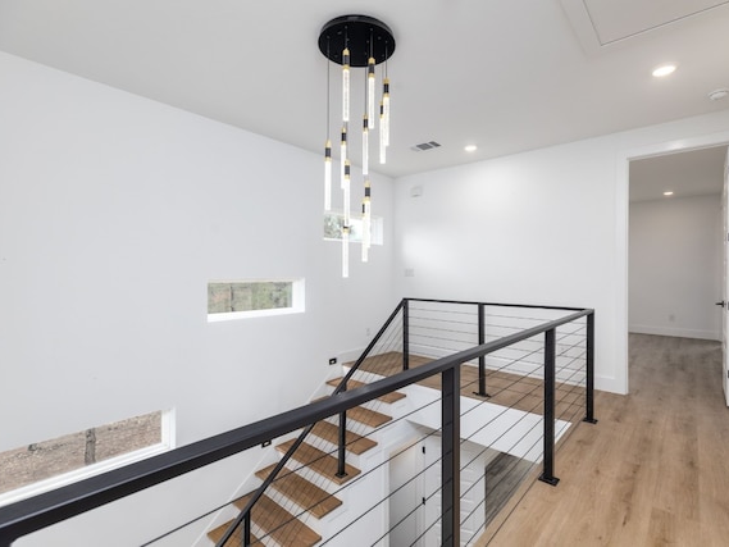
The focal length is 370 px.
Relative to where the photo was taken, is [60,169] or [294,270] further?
[294,270]

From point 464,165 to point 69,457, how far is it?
484 cm

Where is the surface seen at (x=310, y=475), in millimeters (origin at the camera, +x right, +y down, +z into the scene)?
(-522, 1992, 3629)

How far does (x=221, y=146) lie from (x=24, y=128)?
1378mm

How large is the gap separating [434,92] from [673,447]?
3052mm

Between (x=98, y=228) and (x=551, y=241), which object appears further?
(x=551, y=241)

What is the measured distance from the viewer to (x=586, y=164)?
3.76 metres

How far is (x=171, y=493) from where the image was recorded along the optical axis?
311cm

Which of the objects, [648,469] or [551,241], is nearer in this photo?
[648,469]

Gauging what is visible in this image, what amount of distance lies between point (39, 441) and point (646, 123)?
549cm

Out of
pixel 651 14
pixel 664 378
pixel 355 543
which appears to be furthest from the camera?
pixel 664 378

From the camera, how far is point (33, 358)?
8.30 feet

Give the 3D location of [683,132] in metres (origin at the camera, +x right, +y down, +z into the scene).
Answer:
(2.89, -1.27, 3.23)

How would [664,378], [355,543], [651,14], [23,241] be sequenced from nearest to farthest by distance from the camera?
[651,14]
[23,241]
[355,543]
[664,378]

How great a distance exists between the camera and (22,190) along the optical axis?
2510 millimetres

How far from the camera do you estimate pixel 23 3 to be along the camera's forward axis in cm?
199

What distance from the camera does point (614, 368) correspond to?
3562 mm

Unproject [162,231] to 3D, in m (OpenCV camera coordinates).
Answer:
(-1.70, -0.36, 3.15)

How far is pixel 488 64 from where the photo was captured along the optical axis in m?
2.45

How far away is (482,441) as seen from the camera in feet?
11.5

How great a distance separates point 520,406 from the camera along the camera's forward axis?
10.8 feet

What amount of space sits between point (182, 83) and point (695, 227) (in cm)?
800

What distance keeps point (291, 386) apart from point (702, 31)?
4308 millimetres
